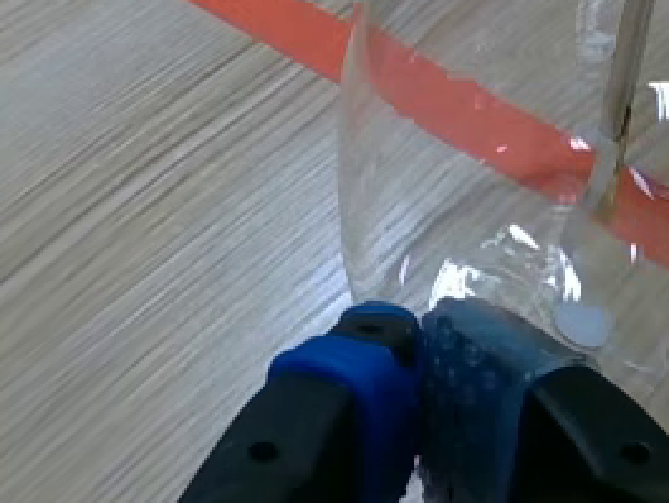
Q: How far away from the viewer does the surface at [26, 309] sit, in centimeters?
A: 22 cm.
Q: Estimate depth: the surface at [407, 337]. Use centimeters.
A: It's 12 cm away.
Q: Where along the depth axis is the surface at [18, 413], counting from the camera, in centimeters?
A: Its depth is about 20 cm.
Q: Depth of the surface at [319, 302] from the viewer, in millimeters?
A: Depth: 212 mm.
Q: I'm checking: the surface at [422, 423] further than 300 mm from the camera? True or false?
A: False
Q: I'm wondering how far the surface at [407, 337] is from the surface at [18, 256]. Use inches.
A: The distance is about 5 in.
